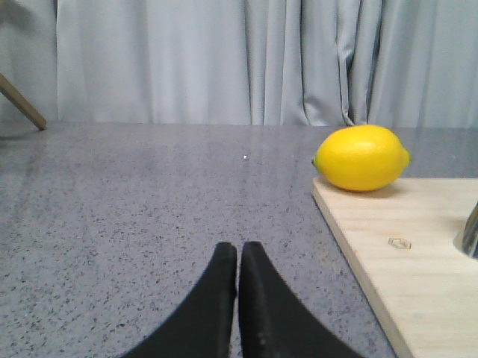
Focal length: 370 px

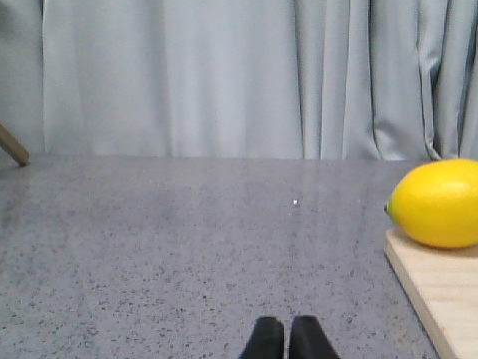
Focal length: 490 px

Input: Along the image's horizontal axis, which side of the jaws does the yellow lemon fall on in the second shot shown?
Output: right
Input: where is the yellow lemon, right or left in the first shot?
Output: right
